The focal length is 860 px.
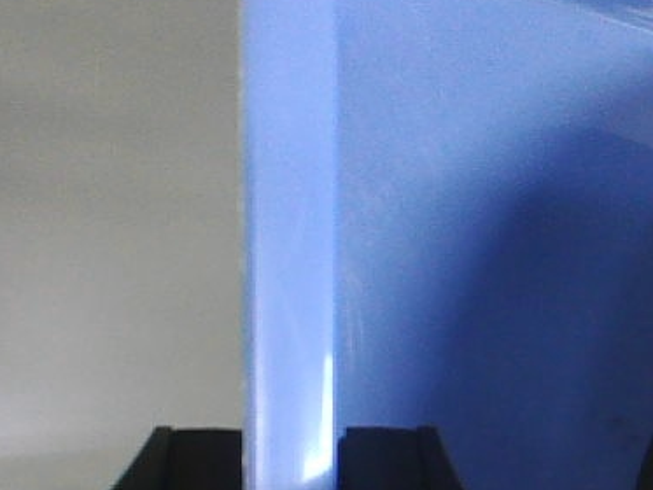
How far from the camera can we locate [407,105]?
153 millimetres

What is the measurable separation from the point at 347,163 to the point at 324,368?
0.059 metres

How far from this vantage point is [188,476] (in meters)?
0.092

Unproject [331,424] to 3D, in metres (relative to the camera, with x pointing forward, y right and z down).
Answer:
(0.094, 0.001, 0.020)

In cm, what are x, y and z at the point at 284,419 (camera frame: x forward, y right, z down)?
(9.2, -0.5, 1.9)

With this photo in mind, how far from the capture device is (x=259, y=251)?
98mm

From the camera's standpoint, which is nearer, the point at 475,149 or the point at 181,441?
the point at 181,441

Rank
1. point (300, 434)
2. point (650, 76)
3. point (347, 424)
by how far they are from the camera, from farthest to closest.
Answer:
point (650, 76)
point (347, 424)
point (300, 434)

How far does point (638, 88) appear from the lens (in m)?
0.181

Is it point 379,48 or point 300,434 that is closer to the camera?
point 300,434

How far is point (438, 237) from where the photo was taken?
15.6 cm

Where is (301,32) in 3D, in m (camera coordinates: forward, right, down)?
(0.105, -0.003, -0.026)

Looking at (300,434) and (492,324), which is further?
(492,324)

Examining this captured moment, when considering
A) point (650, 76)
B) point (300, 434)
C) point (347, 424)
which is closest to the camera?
point (300, 434)

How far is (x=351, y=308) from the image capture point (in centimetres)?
14.7

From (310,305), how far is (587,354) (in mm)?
96

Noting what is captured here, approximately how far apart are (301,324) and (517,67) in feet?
0.292

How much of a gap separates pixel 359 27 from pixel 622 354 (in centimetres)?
8.7

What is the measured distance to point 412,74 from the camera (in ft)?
0.506

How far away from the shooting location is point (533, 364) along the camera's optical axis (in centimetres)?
16.7

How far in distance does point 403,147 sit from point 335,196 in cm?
5.3

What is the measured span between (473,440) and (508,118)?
2.38 inches

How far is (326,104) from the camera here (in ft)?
0.343
